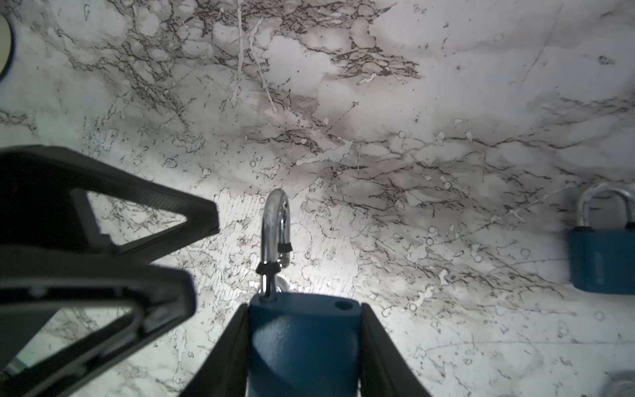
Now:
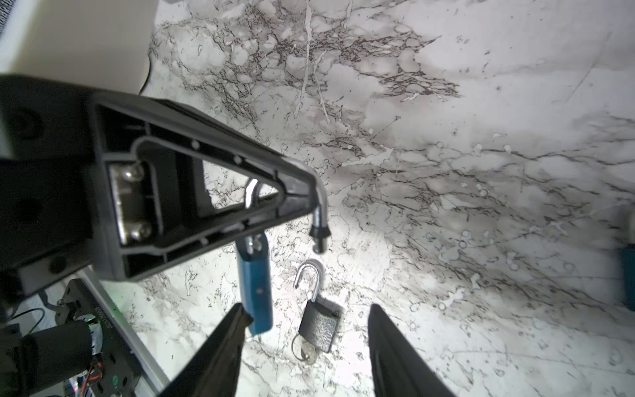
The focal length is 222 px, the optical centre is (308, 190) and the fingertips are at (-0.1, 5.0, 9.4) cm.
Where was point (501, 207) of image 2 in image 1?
[465, 199]
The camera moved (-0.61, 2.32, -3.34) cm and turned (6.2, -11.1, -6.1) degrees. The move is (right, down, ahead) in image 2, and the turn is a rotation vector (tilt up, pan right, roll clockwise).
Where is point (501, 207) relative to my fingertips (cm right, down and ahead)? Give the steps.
Match in image 1: (465, 199)
Lens distortion: small
With the camera's turn undone = (465, 199) rotated by (-6.2, 11.1, 6.1) degrees = (541, 250)
Disparity in y = 250 - 207 = 43 px
Pixels from centre = 250 - 190 = 60 px
Depth = (focal length × move down - pixels from centre × move ahead) / disparity = (222 × 2.32 - 60 × (-3.34)) / 43 = (515.04 - (-200.4)) / 43 = 715.44 / 43 = 16.6 cm
Right of the camera = (x - centre x) × depth / focal length = (501 - 308) × 16.6 / 222 = 14.4 cm
Down from the camera = (y - centre y) × depth / focal length = (207 - 190) × 16.6 / 222 = 1.3 cm
Offset = (right, down, depth) - fingertips = (14.4, 1.3, 16.6) - (-0.1, 5.0, 9.4) = (14.5, -3.7, 7.2) cm
Between the fingers? no
